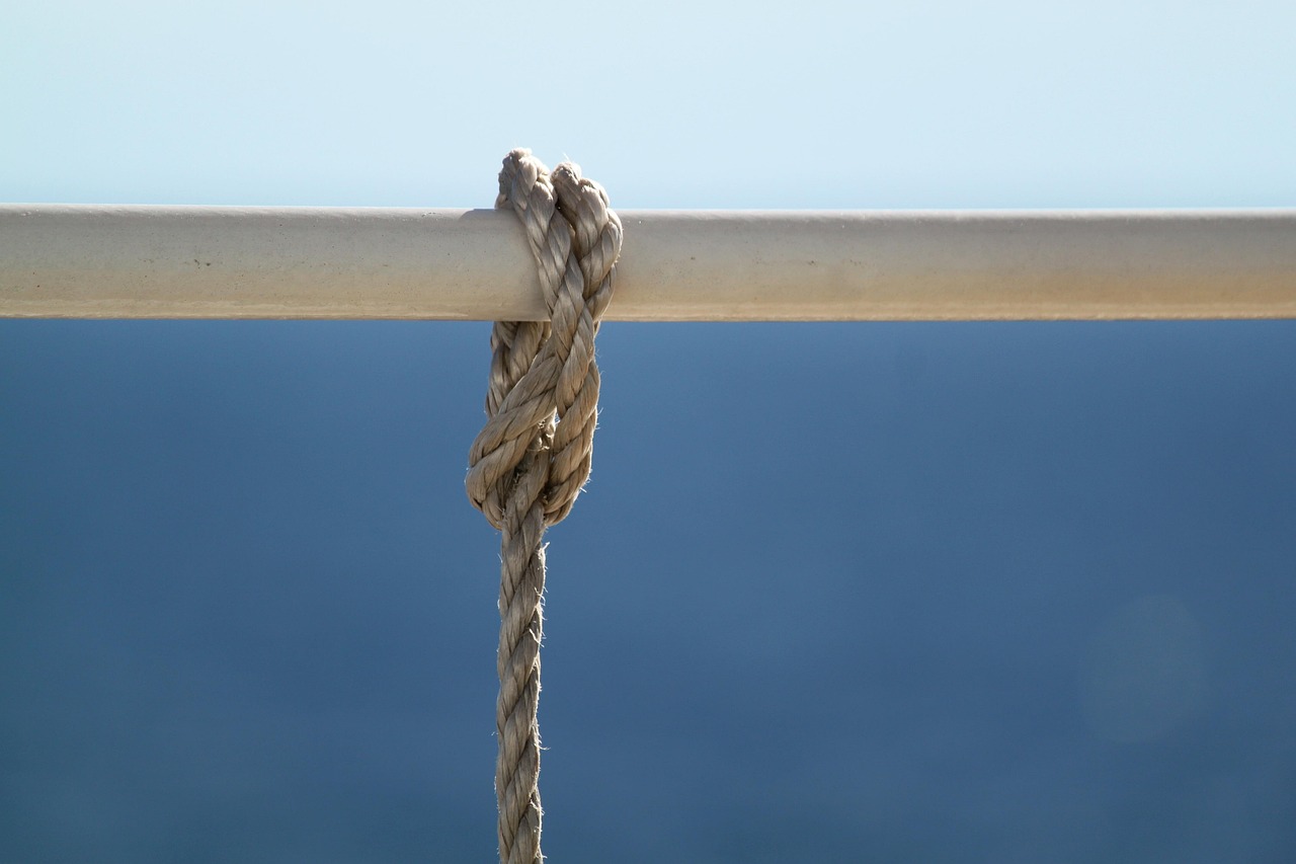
Question: How far is the rope knot at pixel [554, 346] from where the picture was taken (cm)? Return JSON.
Answer: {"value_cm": 52.2}

Question: Before I go further, how long is the rope knot at pixel [554, 346] (cm)? Return JSON.
Answer: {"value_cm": 13.0}

